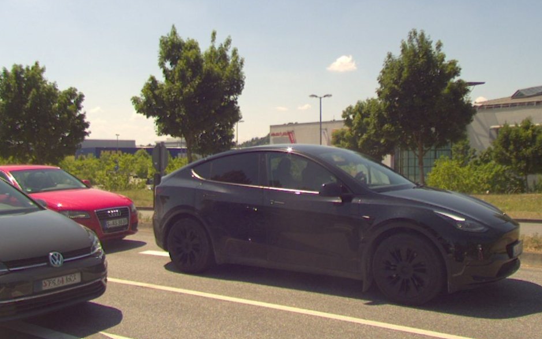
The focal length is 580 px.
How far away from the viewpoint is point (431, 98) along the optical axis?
97.7ft

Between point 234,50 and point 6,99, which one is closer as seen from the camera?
point 234,50

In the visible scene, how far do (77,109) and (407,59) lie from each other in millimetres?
22408

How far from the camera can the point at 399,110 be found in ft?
97.1

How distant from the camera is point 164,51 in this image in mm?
28935

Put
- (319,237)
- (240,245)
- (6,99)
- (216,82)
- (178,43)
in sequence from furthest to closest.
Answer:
(6,99) > (178,43) > (216,82) > (240,245) > (319,237)

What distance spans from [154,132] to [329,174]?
907 inches

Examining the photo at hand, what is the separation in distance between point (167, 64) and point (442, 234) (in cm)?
2559

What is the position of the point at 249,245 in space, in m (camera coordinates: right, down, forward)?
(-0.26, 0.87, 6.83)

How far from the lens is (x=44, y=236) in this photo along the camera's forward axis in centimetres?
499

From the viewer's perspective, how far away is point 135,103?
28.5 m

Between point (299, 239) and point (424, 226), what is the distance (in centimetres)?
140

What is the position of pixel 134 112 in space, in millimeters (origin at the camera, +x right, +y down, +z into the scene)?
(-6741, -2743, 28082)

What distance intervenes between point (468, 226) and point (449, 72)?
2455 centimetres

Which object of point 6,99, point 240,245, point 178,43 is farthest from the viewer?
point 6,99

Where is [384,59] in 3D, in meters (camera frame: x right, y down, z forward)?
(6.00, -5.68, 30.78)

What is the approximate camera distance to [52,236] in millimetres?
5077

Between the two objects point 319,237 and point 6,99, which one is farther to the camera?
point 6,99

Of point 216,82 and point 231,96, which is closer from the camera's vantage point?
point 216,82

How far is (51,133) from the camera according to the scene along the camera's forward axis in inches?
1568

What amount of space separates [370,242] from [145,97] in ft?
76.7

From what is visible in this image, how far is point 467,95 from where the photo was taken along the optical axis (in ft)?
101

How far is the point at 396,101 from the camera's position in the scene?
29.5 meters
